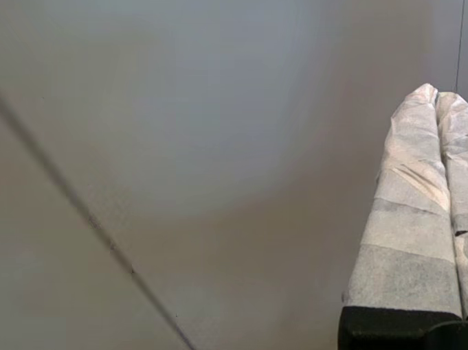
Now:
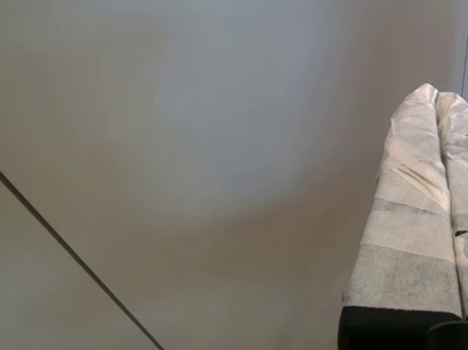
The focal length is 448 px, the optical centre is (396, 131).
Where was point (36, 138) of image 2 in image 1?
[65, 108]
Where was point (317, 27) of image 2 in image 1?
[320, 11]
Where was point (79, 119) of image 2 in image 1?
[103, 90]
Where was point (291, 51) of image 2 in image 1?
[296, 33]
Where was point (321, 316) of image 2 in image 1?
[323, 297]
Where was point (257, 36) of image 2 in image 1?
[265, 18]
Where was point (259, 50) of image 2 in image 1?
[267, 31]
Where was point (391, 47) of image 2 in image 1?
[389, 31]
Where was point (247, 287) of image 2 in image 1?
[252, 263]
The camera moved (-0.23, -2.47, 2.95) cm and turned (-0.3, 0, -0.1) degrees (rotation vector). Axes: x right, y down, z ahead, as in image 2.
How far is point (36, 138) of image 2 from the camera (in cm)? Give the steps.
In image 1: (65, 108)
Lens distortion: small
Without the rotation = (65, 108) rotated by (0.3, 0, 0.1) degrees = (65, 105)
Disparity in y = 105 - 138 = -33 px
Pixels from centre = 105 - 131 = -26 px
Depth = (focal length * move down - pixels from centre * move ahead) / disparity = (448 * (-2.47) - (-26) * 2.95) / (-33) = (-1106.56 - (-76.7)) / (-33) = -1029.86 / (-33) = 31.2 cm
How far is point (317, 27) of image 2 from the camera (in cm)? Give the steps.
In image 1: (320, 11)
Lens distortion: small
Without the rotation = (320, 11) rotated by (0.3, 0, 0.1) degrees = (320, 8)
Disparity in y = 8 - 27 = -19 px
Pixels from centre = 8 - 131 = -123 px
Depth = (focal length * move down - pixels from centre * move ahead) / disparity = (448 * (-2.47) - (-123) * 2.95) / (-19) = (-1106.56 - (-362.85)) / (-19) = -743.71 / (-19) = 39.1 cm
